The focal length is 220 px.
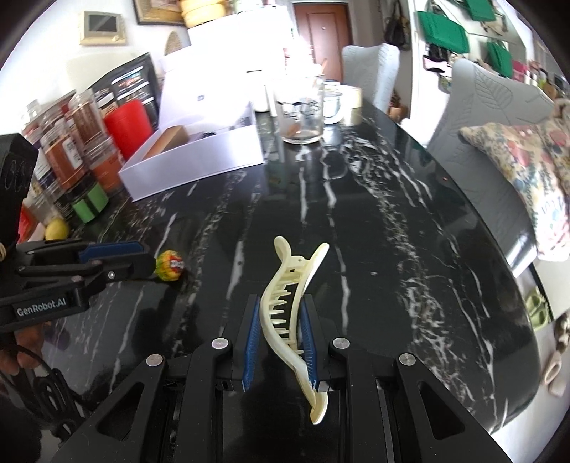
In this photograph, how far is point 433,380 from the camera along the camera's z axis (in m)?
0.05

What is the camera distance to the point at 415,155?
0.27 meters

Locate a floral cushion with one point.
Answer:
[527,167]

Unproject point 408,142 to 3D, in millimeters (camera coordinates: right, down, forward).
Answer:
(218, -172, 298)

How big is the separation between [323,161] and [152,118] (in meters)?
0.46

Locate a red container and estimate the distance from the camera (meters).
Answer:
[128,121], 0.319 meters

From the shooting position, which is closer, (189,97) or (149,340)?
(149,340)

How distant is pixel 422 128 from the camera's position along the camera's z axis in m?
1.47

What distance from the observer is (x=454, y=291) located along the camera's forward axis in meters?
0.13

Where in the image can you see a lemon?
(57, 229)

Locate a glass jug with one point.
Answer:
(303, 110)

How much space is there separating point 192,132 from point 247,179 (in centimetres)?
28.5

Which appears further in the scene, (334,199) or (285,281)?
(334,199)

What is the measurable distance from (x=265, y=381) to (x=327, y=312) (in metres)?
0.06

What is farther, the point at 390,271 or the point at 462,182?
the point at 462,182

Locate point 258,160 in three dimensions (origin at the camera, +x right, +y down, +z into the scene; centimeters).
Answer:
(-3.1, -11.6, 29.2)

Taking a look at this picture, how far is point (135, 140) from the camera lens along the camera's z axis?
1.150 feet

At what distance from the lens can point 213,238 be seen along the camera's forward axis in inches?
8.21

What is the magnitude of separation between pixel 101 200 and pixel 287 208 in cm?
34.6

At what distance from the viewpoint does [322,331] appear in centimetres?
8.3

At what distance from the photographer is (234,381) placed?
0.201 ft
